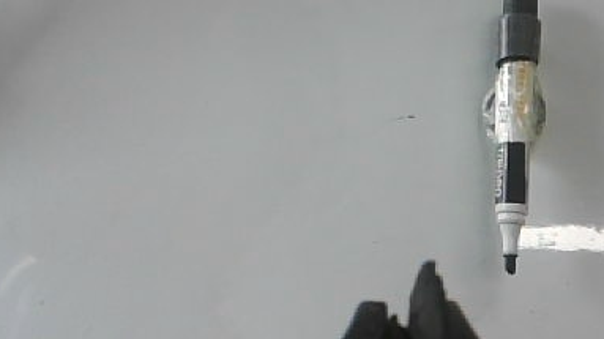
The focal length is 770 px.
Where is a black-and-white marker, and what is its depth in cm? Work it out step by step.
Position in the image: (516, 120)
Endpoints: (484, 126), (543, 126)
Size in pixels = 543 − 484 = 59 px
True size ≈ 2.7 cm
Depth = focal length × true size ÷ size in pixels = 770 × 2.7 ÷ 59 = 35.2 cm
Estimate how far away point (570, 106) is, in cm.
37.3
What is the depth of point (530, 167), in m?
0.369
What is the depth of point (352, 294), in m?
0.365
